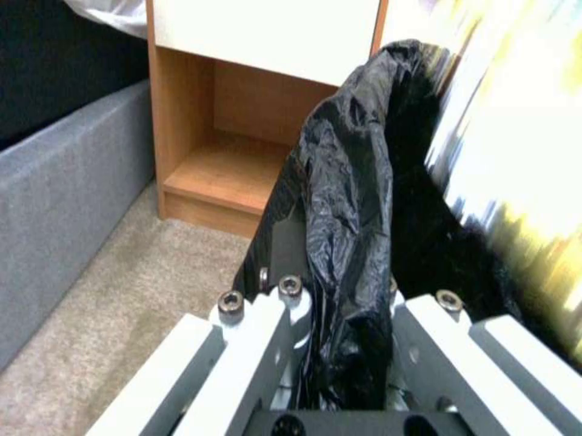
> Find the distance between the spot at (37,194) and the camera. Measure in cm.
39.9
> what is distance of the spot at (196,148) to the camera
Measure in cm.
75.1
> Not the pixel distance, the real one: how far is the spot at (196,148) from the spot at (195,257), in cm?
26.1
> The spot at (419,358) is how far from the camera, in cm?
8.0
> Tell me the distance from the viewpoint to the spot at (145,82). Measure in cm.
66.9
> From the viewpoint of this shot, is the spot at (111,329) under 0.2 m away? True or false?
false
